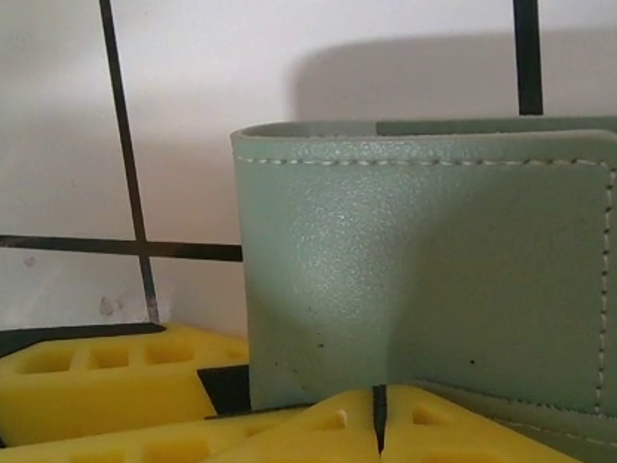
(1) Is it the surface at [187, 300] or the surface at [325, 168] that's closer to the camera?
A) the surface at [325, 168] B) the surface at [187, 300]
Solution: A
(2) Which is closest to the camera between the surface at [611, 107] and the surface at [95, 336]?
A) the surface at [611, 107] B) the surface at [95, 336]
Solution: A
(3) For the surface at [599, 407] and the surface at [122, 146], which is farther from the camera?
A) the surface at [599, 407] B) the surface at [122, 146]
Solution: B
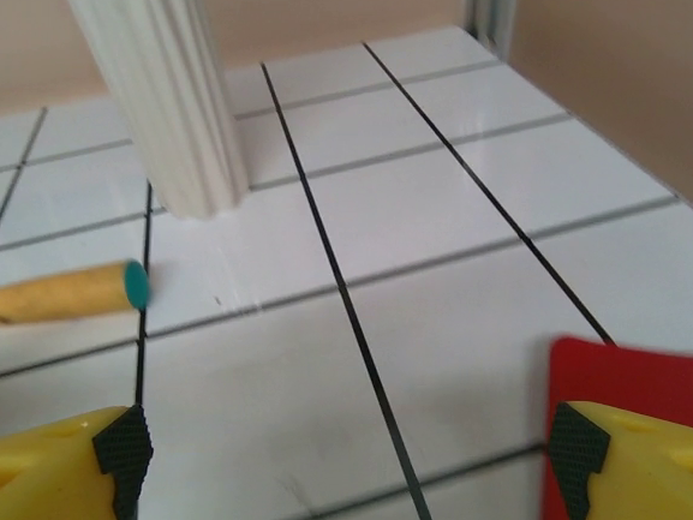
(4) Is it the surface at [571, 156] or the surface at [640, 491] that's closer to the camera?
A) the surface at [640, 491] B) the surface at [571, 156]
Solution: A
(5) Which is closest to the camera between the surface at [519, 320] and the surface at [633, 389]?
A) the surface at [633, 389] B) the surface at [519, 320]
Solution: A
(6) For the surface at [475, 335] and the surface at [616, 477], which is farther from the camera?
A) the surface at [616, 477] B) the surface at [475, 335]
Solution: B
